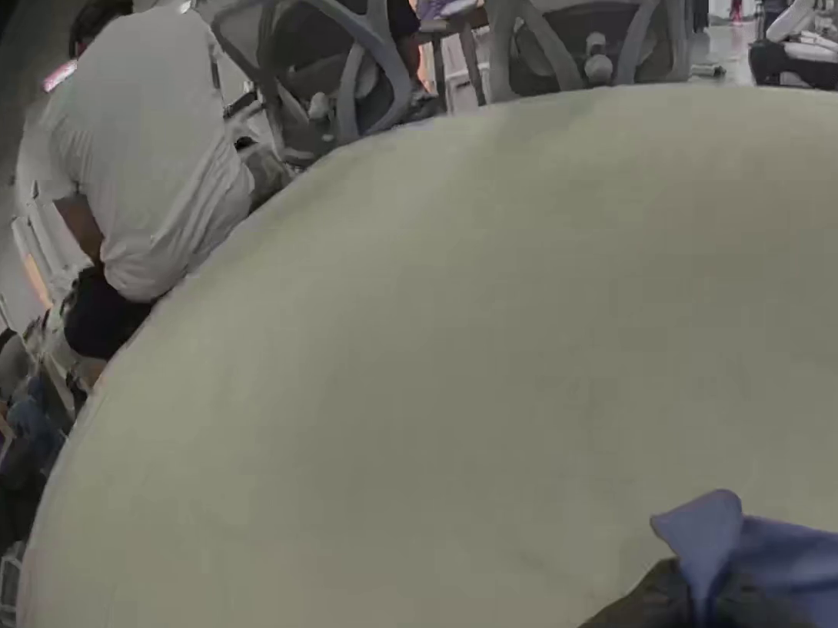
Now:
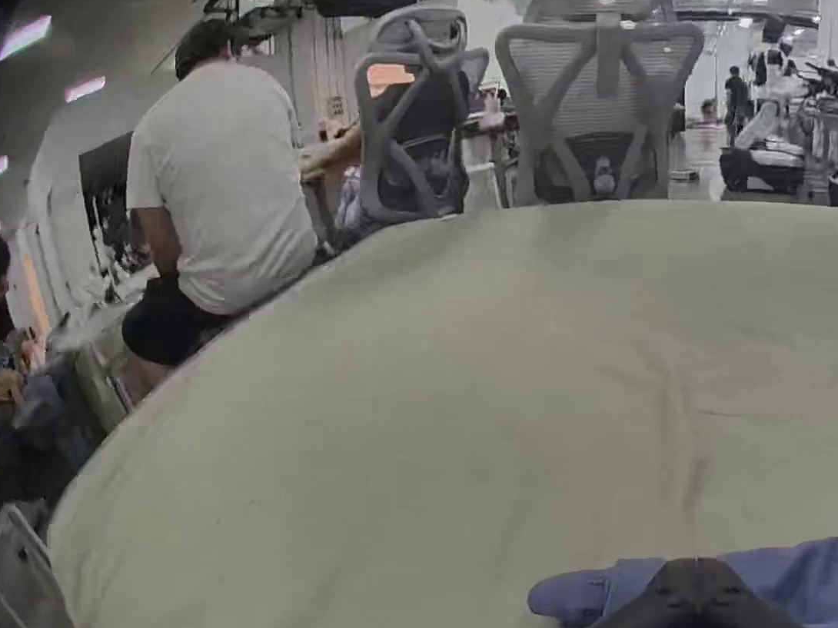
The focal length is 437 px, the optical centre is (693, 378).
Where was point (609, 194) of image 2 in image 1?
[605, 82]
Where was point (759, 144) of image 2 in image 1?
[794, 38]
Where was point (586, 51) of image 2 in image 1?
out of view
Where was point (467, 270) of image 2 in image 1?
[368, 208]
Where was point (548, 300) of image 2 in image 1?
[440, 266]
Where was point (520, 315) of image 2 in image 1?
[386, 303]
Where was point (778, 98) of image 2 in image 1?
out of view
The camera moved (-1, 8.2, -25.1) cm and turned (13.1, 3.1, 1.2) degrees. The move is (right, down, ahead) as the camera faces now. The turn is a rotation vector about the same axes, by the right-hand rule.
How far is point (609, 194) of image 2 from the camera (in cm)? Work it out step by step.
Same point in image 1: (605, 82)
Lens distortion: too large to triangulate
Depth by eye ~ 110.1 cm
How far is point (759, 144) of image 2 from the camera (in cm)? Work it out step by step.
Same point in image 1: (794, 38)
Lens distortion: too large to triangulate
Depth by eye ~ 351.0 cm
